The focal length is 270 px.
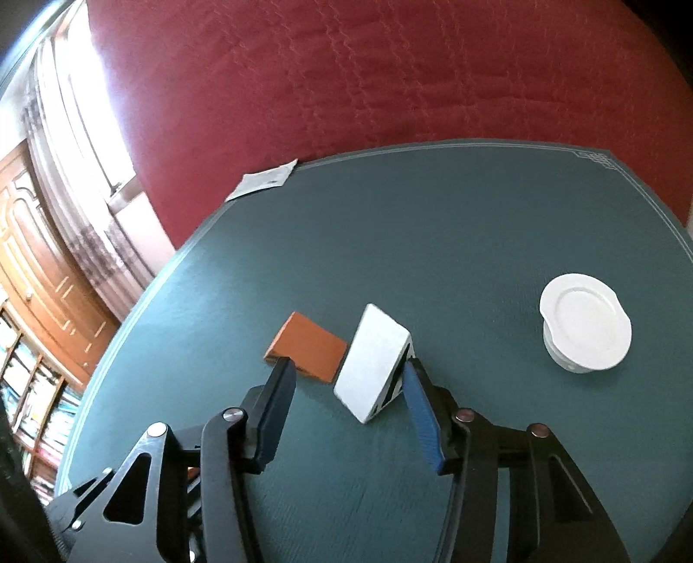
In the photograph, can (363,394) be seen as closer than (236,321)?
Yes

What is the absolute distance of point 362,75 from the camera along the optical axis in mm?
371

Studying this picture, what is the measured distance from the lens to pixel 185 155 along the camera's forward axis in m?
0.58

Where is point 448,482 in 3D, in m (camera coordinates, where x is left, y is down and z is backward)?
(-0.046, 0.090, -0.097)

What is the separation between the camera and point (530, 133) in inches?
13.78

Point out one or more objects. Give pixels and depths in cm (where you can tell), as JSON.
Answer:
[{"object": "white round dish", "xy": [585, 325]}, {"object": "white wedge", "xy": [372, 363], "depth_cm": 13.0}]

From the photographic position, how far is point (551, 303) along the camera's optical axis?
12.4cm

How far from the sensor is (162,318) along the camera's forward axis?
272 millimetres

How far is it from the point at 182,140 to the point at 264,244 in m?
0.57

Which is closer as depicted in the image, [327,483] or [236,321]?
[327,483]

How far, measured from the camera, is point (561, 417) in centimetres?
9.6

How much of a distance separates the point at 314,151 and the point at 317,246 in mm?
345

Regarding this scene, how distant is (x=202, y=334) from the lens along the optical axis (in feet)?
0.74

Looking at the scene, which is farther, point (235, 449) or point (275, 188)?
point (275, 188)

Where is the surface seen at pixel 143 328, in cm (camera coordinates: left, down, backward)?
(27.1, 4.8, -27.3)

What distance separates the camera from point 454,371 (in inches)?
5.47

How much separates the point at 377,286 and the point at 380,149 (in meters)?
0.36

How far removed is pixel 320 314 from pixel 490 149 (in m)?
0.39
